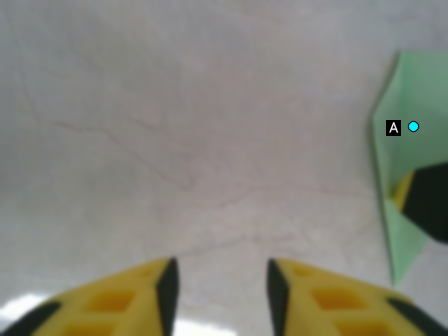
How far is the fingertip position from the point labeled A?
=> About 25.7 cm
